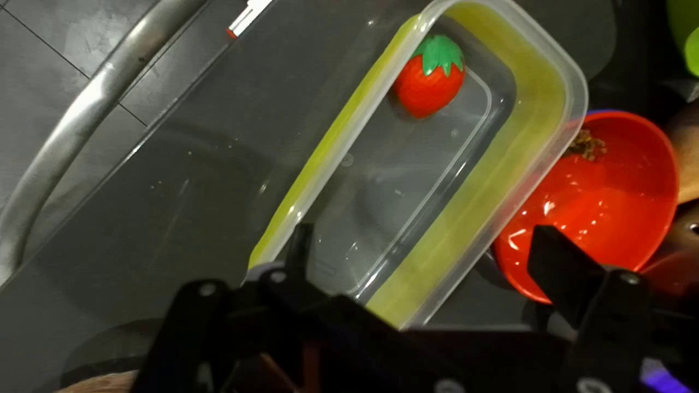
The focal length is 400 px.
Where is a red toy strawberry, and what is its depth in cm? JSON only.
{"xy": [428, 82], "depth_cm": 24.9}
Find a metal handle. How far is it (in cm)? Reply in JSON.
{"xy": [142, 49], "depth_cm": 30.1}
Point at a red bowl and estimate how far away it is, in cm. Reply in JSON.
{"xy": [605, 198], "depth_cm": 31.9}
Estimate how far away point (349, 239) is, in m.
0.306
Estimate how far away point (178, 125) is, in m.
0.250
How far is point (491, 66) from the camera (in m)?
0.276
